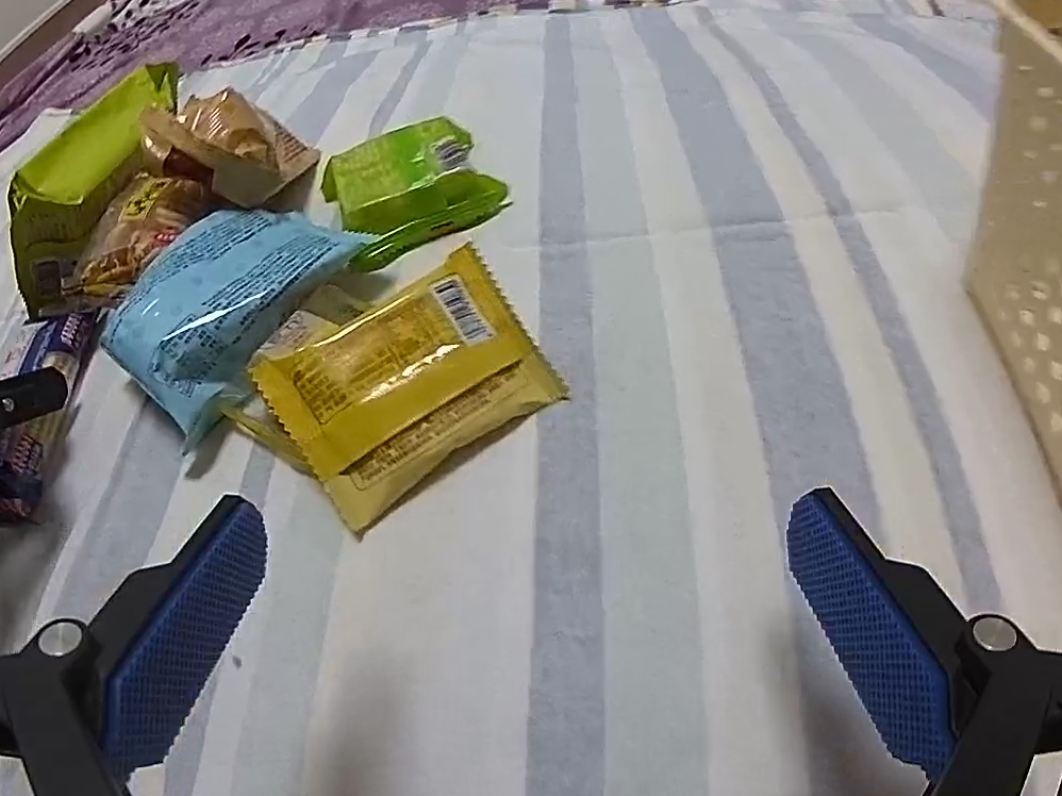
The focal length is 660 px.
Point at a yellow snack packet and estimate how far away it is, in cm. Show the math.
Location: (408, 384)
Edges: (299, 450), (512, 309)
Size in the image = sqrt((512 - 299)^2 + (450 - 309)^2) = 255 px
Physical size: about 7.5 cm
Distance = focal length * physical size / size in the image = 660 * 7.5 / 255 = 19.4 cm
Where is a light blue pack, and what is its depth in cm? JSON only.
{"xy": [188, 332], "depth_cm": 19.9}
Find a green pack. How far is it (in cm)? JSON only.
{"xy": [59, 197], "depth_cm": 24.4}
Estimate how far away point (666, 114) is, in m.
0.305
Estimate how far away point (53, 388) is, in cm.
19.9
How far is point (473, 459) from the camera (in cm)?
18.7
